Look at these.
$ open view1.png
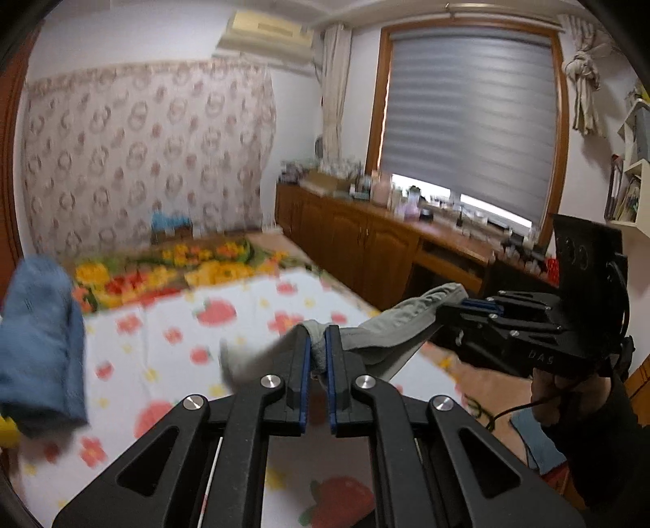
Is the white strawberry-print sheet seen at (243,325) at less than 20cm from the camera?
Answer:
Nope
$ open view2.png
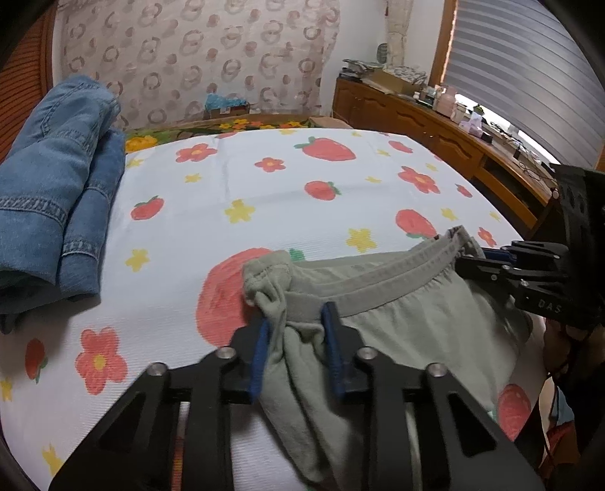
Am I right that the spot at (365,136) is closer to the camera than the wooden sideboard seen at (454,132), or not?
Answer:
Yep
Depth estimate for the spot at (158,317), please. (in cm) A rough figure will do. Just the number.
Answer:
12
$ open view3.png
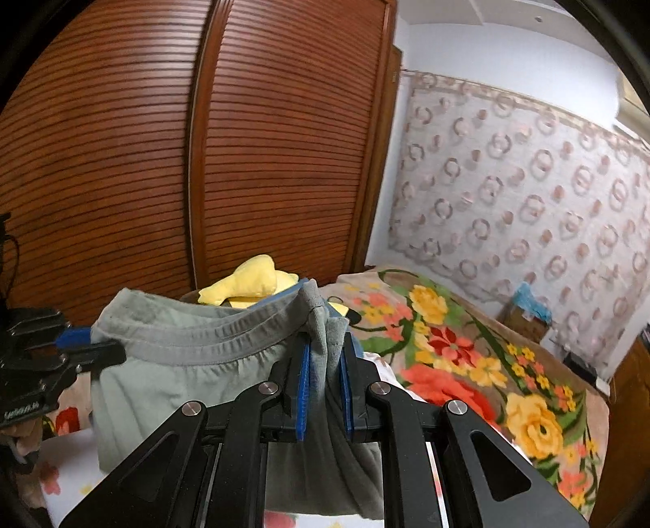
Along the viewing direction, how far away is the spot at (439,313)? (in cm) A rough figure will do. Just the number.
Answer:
91
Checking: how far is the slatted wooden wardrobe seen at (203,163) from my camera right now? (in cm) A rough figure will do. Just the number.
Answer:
56
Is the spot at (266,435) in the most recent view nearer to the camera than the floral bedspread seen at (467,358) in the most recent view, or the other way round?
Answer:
spot at (266,435) in the most recent view
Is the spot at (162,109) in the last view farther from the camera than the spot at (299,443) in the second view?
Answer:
Yep
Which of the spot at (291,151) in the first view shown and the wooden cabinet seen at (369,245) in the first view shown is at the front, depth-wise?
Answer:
wooden cabinet seen at (369,245) in the first view shown
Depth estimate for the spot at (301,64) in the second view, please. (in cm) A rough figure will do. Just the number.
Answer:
143
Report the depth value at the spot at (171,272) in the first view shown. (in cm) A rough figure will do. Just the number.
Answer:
100
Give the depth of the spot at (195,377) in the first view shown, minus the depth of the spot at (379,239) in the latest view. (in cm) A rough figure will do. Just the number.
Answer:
-175
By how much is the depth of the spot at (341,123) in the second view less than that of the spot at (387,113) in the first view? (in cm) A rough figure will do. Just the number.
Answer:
42
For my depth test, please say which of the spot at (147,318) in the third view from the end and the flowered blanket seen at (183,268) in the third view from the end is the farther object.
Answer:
flowered blanket seen at (183,268) in the third view from the end
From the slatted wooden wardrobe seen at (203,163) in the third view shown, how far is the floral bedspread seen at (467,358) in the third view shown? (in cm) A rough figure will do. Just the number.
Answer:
96
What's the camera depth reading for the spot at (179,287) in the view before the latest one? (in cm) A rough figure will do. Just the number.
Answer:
13
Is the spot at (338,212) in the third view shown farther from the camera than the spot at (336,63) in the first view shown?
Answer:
Nope
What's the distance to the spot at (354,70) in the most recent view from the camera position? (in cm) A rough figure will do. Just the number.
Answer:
72
